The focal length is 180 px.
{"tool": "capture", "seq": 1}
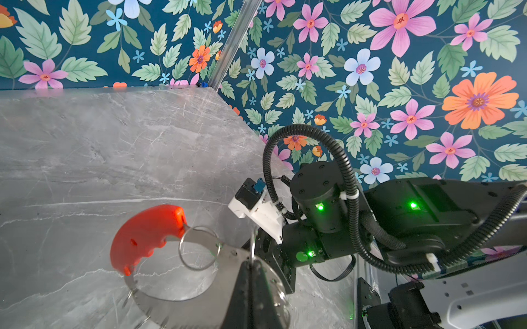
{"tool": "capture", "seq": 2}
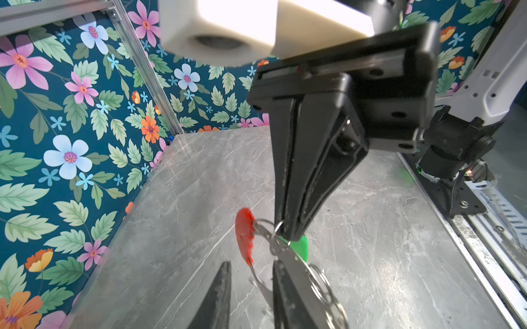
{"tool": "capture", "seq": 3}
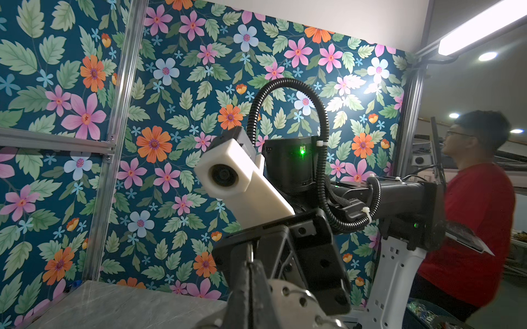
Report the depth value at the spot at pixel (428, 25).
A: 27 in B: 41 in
A
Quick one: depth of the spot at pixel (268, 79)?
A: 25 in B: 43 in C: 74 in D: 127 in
A
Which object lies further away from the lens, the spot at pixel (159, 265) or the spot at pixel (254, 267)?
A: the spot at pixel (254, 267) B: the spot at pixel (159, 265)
B
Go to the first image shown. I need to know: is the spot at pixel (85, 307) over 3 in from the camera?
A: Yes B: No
A
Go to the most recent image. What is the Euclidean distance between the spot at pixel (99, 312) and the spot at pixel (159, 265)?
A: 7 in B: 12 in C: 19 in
A
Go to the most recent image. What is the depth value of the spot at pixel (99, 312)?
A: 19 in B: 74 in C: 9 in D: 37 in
A
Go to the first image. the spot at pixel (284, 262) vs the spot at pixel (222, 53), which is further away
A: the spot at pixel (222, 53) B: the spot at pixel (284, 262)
A
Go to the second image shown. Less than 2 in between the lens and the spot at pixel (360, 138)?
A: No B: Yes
A
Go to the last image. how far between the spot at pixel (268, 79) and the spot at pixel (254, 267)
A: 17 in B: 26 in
B
